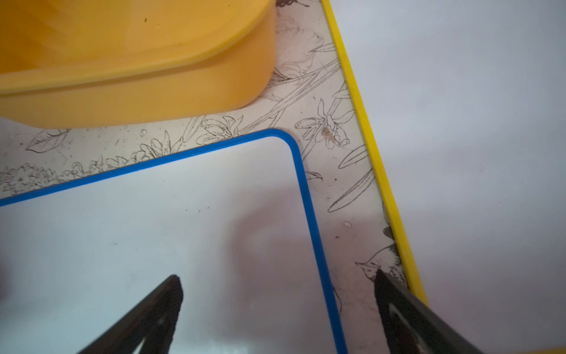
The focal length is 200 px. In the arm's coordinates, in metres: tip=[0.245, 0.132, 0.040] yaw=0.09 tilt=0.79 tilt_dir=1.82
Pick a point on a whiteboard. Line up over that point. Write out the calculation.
Whiteboard: at (205, 214)
Spot straight below the gripper: (287, 276)
Error right in the picture: about -0.059 m
Error up in the picture: about 0.036 m
Picture right, in the arm's axes = (cos(yaw), sin(yaw)) = (cos(0.09), sin(0.09)) = (0.996, 0.090)
Picture up, in the arm's axes = (-sin(yaw), cos(yaw)) = (-0.090, 0.996)
Move = error right * picture right + error up * picture up = -0.059 * (0.996, 0.090) + 0.036 * (-0.090, 0.996) = (-0.062, 0.031) m
Goal = tip + move = (0.245, 0.132) + (-0.062, 0.031) = (0.183, 0.163) m
Length of the move = sqrt((-0.062)^2 + 0.031^2) = 0.069 m
Already lined up (within 0.02 m)? 0.069 >= 0.02, so no
